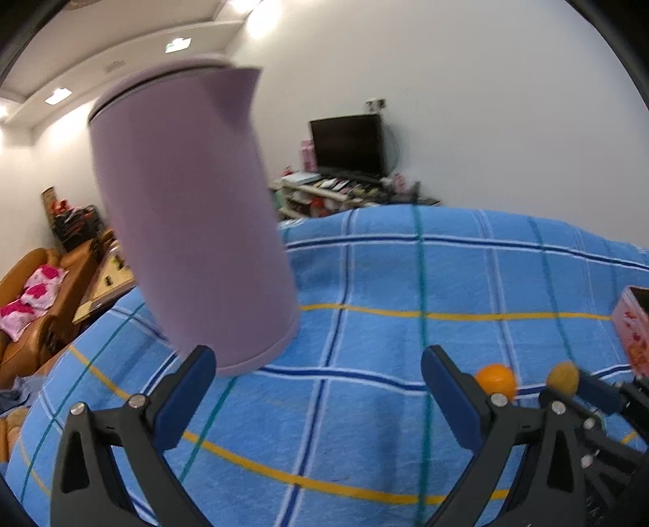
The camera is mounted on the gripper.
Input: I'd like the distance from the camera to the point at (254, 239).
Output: 16.2 centimetres
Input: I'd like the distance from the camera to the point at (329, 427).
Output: 13.3 centimetres
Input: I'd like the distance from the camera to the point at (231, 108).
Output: 11.3 centimetres
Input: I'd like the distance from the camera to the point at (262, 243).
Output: 17.0 centimetres
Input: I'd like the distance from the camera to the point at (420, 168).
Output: 139.4 centimetres
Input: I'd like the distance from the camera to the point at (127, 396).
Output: 15.8 centimetres
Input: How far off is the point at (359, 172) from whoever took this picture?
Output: 168.3 centimetres
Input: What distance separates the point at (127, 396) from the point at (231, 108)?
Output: 24.5 centimetres
